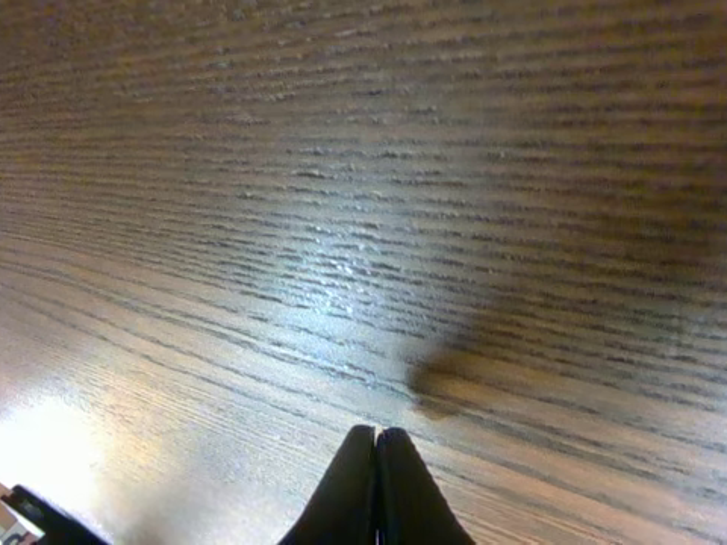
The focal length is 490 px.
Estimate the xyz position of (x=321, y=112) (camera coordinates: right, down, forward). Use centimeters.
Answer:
(-0.6, -2.3, 7.0)

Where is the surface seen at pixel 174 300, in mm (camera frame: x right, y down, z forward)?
(-46, 7, 122)

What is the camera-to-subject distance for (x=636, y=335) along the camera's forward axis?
6.3 centimetres

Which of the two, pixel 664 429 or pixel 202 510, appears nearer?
pixel 664 429

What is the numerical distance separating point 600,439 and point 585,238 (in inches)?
1.42

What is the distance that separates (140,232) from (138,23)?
49 millimetres

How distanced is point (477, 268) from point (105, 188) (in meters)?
0.086

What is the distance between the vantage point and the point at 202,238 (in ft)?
0.334

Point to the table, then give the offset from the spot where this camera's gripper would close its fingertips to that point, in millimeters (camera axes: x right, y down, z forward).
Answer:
(349, 227), offset (-4, -42, -16)

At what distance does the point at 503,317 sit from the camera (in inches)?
2.86

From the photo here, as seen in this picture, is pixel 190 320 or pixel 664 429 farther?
pixel 190 320

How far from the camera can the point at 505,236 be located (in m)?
0.066

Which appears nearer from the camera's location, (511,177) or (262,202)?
(511,177)

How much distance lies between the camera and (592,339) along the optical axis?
6.7 cm

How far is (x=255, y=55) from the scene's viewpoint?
0.230 ft

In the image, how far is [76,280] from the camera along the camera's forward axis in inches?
5.82

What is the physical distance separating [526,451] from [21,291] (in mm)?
180

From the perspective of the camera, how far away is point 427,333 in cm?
8.3
